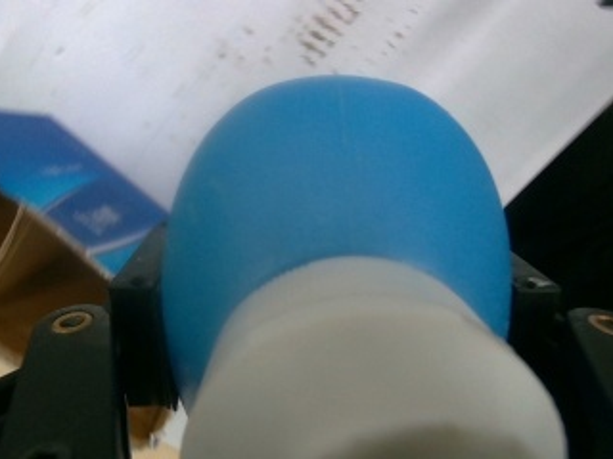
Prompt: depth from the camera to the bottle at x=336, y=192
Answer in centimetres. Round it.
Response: Looks like 8 centimetres.

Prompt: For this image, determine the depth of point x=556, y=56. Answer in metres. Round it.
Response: It's about 0.39 metres away.

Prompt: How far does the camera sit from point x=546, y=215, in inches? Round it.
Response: Maybe 21 inches.

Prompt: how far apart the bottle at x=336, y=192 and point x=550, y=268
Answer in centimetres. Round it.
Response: Somewhere around 53 centimetres.

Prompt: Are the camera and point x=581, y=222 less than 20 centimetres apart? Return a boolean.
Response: false

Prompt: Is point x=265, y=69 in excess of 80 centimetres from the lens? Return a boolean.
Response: false

